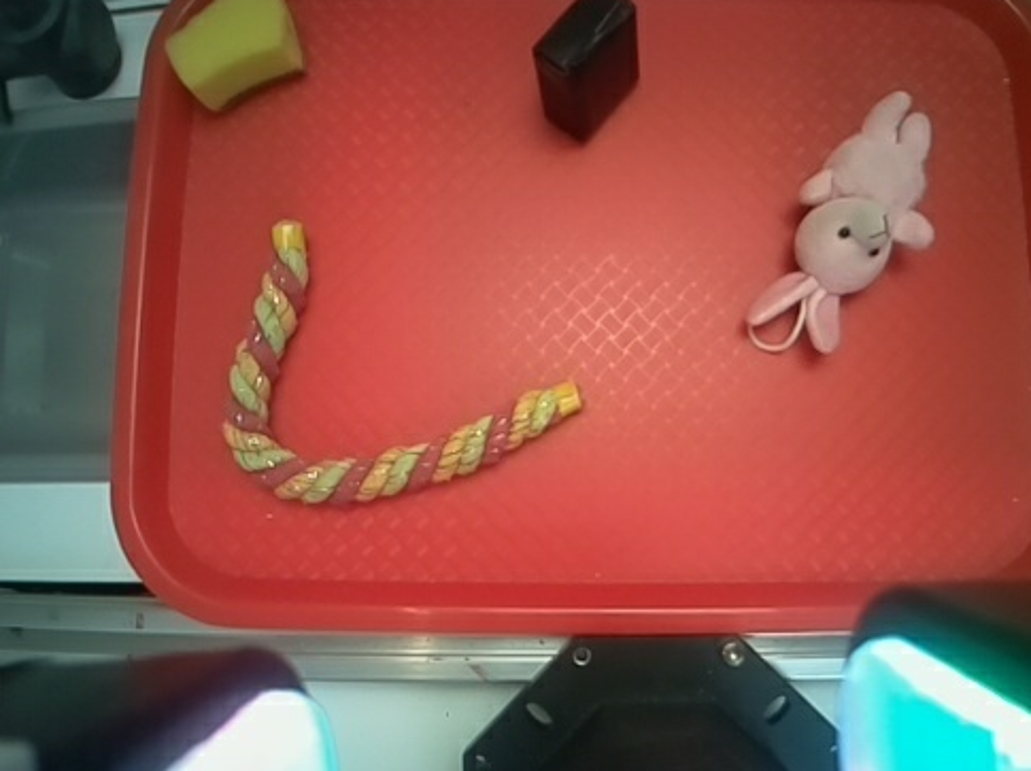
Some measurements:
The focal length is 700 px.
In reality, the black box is 2.0 inches wide.
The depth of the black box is 10.0 inches.
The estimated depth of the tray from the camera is 10.8 inches.
